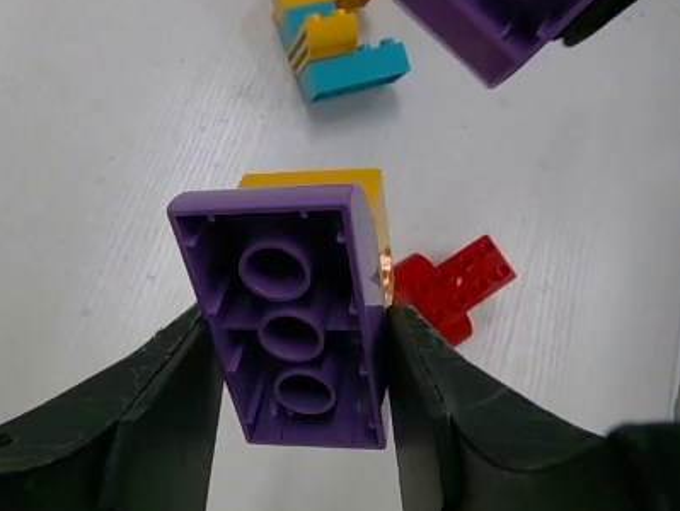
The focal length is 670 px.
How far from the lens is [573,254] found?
445 mm

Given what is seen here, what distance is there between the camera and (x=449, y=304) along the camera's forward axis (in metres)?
0.383

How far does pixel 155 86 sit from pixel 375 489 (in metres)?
0.283

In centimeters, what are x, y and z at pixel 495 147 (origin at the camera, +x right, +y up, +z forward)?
(10.6, 7.4, 45.5)

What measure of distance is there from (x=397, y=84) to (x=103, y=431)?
0.406 meters

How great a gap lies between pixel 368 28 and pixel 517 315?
0.722 feet

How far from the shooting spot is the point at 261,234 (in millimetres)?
118

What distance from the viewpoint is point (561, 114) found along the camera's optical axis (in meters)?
0.471

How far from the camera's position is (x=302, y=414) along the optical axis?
0.147m

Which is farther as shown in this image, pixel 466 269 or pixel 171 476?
pixel 466 269

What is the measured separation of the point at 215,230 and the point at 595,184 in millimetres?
397

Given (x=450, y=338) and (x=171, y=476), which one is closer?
(x=171, y=476)

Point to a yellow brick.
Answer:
(362, 181)

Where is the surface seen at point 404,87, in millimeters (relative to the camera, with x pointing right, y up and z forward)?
(44, 115, 455)

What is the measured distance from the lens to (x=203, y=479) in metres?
0.124

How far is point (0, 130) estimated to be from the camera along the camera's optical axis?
15.72 inches

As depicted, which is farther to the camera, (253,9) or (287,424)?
(253,9)

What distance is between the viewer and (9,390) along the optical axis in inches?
14.38
